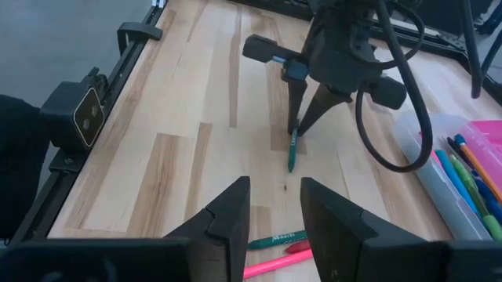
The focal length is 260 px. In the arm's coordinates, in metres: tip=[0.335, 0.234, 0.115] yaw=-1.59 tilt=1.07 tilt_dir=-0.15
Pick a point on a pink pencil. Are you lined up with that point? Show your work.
Pink pencil: at (253, 270)
Where the gripper would land if it went straight down: (224, 266)
Gap right in the image: about 0.024 m
Gap up in the image: about -0.003 m
Image right, in the arm's axes = (cos(yaw), sin(yaw)) = (cos(-1.59), sin(-1.59)) = (-0.019, -1.000)
Image up, in the arm's axes = (-sin(yaw), cos(yaw)) = (1.000, -0.019)
Move = gap right * image right + gap up * image up = 0.024 * (-0.019, -1.000) + (-0.003) * (1.000, -0.019) = (-0.003, -0.024) m
Target = tip + move = (0.335, 0.234) + (-0.003, -0.024) = (0.332, 0.210) m
Length of the move = sqrt((-0.003)^2 + (-0.024)^2) = 0.024 m
Lined up (within 0.02 m)? 0.024 >= 0.02, so no
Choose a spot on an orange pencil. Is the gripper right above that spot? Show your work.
Orange pencil: at (459, 138)
Where the gripper would land if it went straight down: (224, 266)
Gap right in the image: about 0.347 m
Gap up in the image: about 0.201 m
Image right, in the arm's axes = (cos(yaw), sin(yaw)) = (cos(-1.59), sin(-1.59)) = (-0.019, -1.000)
Image up, in the arm's axes = (-sin(yaw), cos(yaw)) = (1.000, -0.019)
Move = gap right * image right + gap up * image up = 0.347 * (-0.019, -1.000) + 0.201 * (1.000, -0.019) = (0.194, -0.351) m
Target = tip + move = (0.335, 0.234) + (0.194, -0.351) = (0.529, -0.117) m
Length of the move = sqrt(0.194^2 + (-0.351)^2) = 0.401 m
Lined up (within 0.02 m)? 0.401 >= 0.02, so no
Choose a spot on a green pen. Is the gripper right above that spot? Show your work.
Green pen: at (490, 222)
Where the gripper would land if it went straight down: (224, 266)
Gap right in the image: about 0.293 m
Gap up in the image: about 0.060 m
Image right, in the arm's axes = (cos(yaw), sin(yaw)) = (cos(-1.59), sin(-1.59)) = (-0.019, -1.000)
Image up, in the arm's axes = (-sin(yaw), cos(yaw)) = (1.000, -0.019)
Move = gap right * image right + gap up * image up = 0.293 * (-0.019, -1.000) + 0.060 * (1.000, -0.019) = (0.054, -0.294) m
Target = tip + move = (0.335, 0.234) + (0.054, -0.294) = (0.389, -0.060) m
Length of the move = sqrt(0.054^2 + (-0.294)^2) = 0.299 m
Lined up (within 0.02 m)? 0.299 >= 0.02, so no
